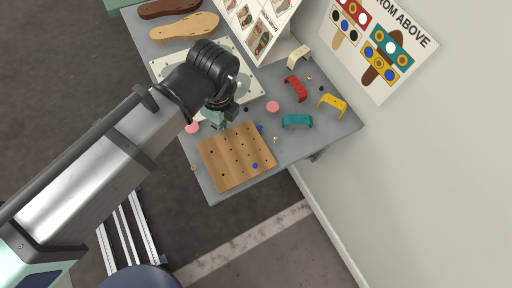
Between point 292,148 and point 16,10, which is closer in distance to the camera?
point 292,148

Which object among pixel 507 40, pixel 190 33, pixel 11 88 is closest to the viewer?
pixel 507 40

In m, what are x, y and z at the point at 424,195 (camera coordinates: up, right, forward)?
(-0.140, 0.457, 0.655)

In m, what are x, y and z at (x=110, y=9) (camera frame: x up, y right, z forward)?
(0.481, -0.521, 0.865)

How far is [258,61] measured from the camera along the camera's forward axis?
788 millimetres

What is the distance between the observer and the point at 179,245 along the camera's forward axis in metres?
1.315

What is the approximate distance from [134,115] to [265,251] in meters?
1.195

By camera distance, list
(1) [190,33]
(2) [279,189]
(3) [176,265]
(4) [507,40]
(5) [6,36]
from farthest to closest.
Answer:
(5) [6,36] → (2) [279,189] → (3) [176,265] → (1) [190,33] → (4) [507,40]

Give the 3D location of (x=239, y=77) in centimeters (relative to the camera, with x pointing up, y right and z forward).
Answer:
(21.1, -5.2, 76.7)

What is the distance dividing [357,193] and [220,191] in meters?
0.598

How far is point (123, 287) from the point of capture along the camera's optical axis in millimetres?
1018

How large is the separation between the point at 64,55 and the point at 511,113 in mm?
2362

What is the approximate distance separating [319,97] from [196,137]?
1.323ft

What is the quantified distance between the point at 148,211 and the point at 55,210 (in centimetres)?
119.4

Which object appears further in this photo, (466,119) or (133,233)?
(133,233)

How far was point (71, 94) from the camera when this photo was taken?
164.4cm

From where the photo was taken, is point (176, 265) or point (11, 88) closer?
point (176, 265)

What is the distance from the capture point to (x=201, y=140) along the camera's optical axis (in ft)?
2.245

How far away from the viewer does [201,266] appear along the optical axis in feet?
4.204

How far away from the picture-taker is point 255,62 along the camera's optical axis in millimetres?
798

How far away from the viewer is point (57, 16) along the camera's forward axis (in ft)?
6.291

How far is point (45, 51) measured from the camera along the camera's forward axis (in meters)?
1.773

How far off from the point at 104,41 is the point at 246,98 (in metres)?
1.711
